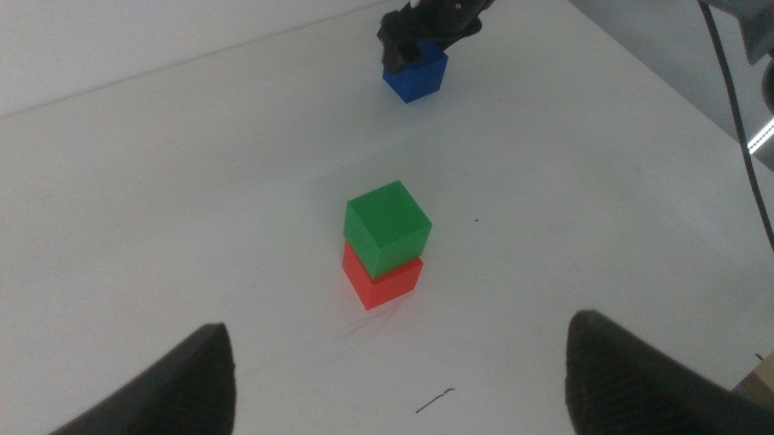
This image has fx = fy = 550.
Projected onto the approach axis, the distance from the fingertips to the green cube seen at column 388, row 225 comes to 12 inches.
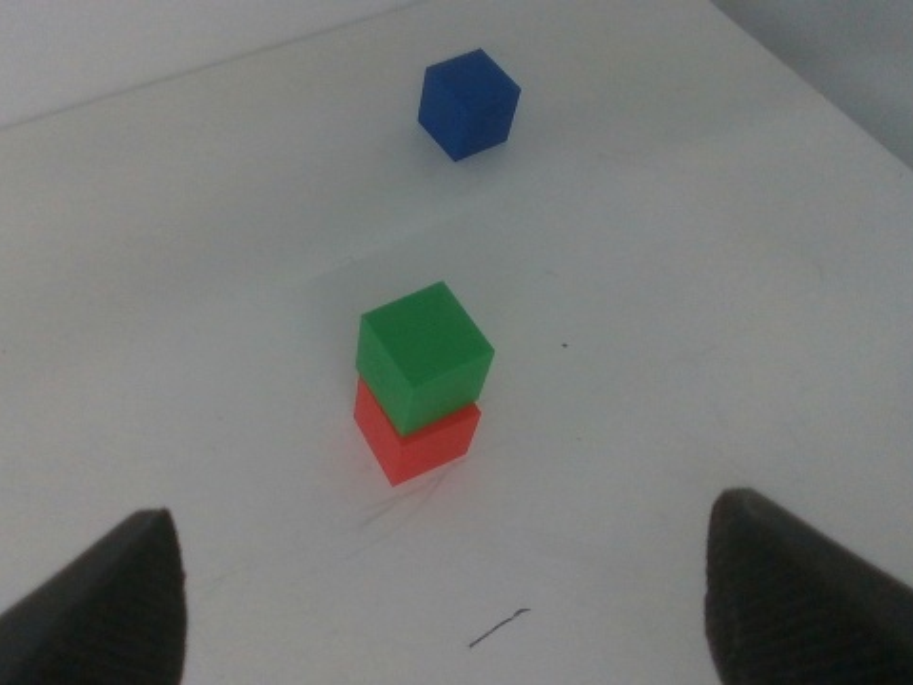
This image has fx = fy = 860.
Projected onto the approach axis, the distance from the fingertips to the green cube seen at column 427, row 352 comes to 12 inches.
